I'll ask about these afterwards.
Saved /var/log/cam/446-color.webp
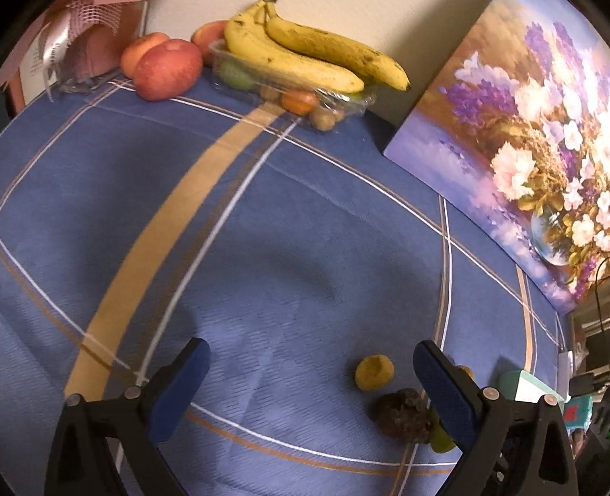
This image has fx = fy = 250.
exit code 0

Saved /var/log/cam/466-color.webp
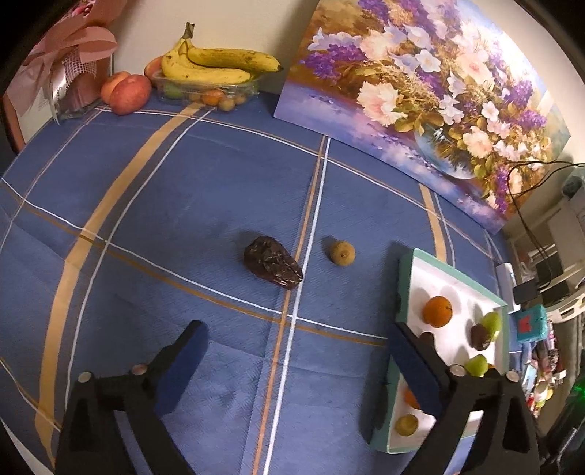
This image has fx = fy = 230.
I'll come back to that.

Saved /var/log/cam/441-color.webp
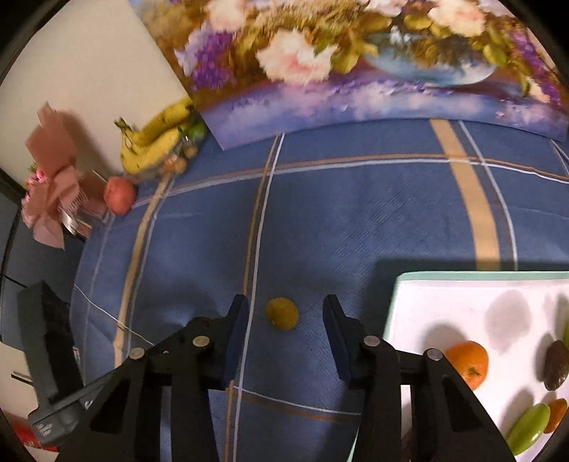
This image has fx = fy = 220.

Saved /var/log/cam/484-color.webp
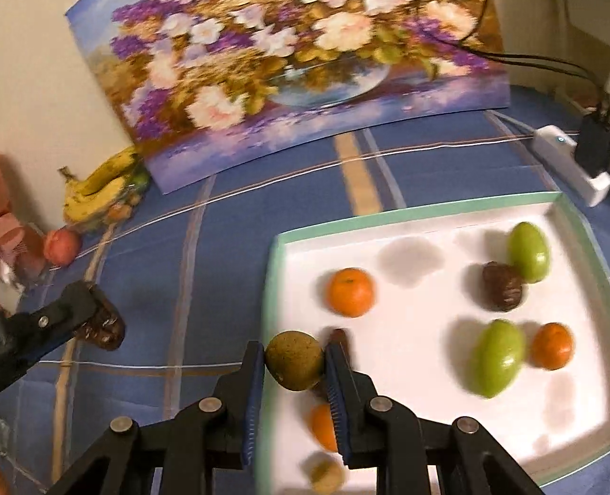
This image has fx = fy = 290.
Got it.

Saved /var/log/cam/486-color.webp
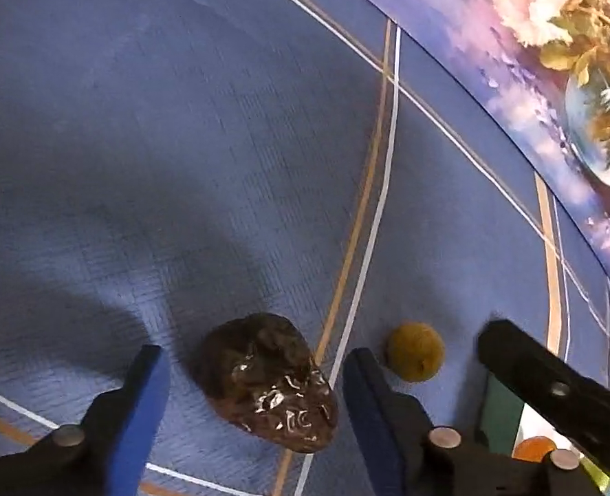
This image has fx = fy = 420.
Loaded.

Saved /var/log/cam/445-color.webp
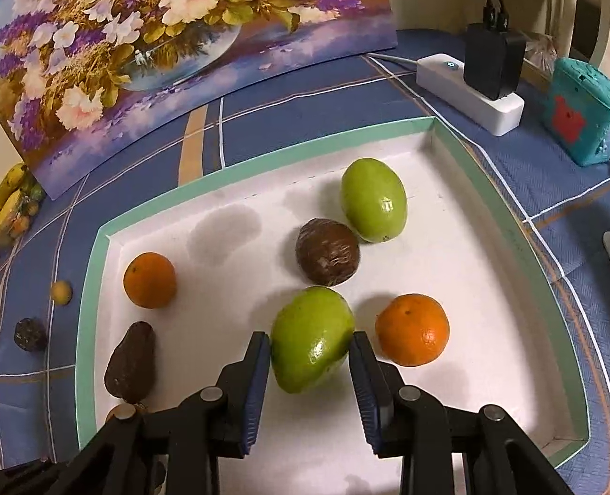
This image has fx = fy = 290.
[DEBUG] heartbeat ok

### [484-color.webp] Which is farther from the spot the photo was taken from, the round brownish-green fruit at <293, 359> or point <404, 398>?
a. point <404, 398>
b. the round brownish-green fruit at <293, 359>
a.

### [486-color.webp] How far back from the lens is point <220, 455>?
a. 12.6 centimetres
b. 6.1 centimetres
a.

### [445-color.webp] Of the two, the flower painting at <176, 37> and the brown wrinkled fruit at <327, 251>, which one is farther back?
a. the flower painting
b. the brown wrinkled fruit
a.

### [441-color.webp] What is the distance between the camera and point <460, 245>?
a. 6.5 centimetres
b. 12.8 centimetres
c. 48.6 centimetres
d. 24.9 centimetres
b.

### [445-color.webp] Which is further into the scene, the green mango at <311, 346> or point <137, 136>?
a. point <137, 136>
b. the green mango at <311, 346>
a.

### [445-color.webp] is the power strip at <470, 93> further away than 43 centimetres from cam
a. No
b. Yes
a.

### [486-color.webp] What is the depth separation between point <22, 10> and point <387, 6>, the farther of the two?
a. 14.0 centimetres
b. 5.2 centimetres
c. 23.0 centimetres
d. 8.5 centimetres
a.

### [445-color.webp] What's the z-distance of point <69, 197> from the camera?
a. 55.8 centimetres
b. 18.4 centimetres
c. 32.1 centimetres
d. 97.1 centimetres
c.

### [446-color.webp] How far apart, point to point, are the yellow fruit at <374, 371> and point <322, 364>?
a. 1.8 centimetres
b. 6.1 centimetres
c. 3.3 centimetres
c.

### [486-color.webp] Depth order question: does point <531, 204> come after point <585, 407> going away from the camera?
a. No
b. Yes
b.

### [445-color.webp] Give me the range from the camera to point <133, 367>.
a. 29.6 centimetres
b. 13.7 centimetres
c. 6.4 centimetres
b.

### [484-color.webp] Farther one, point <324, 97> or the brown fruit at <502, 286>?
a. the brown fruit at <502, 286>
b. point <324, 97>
b.

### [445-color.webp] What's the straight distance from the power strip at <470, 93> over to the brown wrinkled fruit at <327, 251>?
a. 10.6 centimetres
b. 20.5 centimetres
b.

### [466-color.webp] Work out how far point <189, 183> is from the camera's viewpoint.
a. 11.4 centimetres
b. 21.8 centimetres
b.

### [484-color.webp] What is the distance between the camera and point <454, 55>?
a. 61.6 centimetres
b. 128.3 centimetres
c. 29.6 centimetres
c.

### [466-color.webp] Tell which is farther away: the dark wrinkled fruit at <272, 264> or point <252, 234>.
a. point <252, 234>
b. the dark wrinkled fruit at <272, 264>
a.

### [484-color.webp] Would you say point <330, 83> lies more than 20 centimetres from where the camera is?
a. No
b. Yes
b.

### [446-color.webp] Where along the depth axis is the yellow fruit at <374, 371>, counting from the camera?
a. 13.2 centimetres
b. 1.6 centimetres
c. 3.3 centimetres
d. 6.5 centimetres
a.

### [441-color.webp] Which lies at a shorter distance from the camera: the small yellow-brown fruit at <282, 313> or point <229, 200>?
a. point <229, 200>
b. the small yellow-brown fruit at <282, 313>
b.

